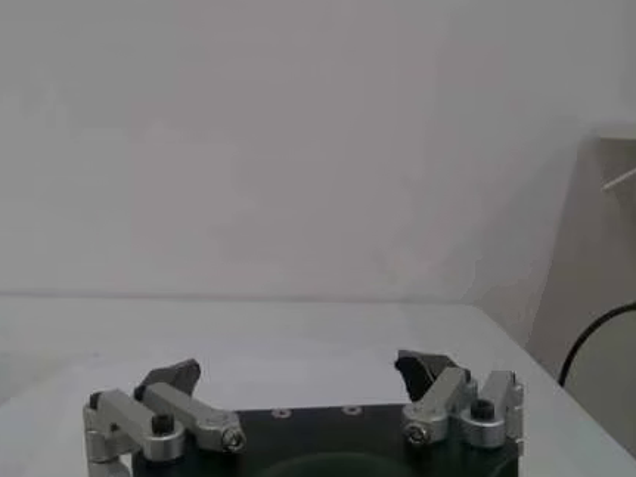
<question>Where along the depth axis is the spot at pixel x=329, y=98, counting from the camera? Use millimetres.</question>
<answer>550 mm</answer>
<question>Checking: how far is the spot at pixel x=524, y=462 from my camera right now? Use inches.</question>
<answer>12.8 in</answer>
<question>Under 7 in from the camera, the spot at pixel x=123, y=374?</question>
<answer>no</answer>
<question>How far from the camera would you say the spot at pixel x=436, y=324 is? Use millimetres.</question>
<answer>556 mm</answer>
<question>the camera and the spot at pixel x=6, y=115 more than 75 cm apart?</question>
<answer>no</answer>
